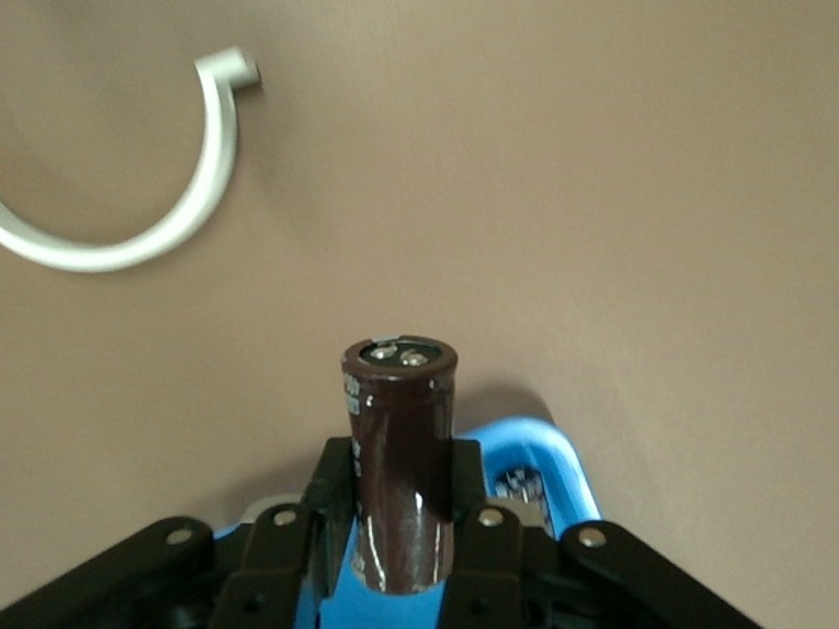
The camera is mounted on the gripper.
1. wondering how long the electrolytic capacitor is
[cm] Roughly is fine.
7 centimetres
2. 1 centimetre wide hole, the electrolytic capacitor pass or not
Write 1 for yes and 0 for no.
0
